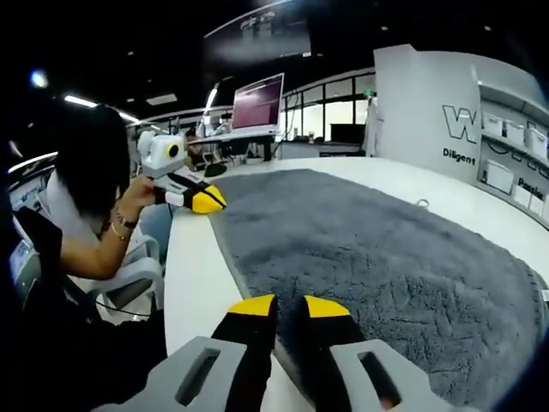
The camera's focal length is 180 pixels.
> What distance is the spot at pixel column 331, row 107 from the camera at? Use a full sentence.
The range from the camera to the spot at pixel column 331, row 107 is 388.8 centimeters.
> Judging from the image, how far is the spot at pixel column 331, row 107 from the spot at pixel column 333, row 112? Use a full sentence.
A string stretched from the spot at pixel column 331, row 107 to the spot at pixel column 333, row 112 would measure 15.5 centimeters.
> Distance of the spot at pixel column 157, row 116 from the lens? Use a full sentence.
The camera is separated from the spot at pixel column 157, row 116 by 380.6 centimeters.
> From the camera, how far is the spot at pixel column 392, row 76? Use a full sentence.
From the viewpoint of this photo, the spot at pixel column 392, row 76 is 180.6 centimeters away.
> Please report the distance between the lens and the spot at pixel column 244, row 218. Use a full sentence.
Seen from the camera, the spot at pixel column 244, row 218 lies at a depth of 24.6 centimeters.
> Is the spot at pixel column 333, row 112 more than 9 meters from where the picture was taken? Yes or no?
No
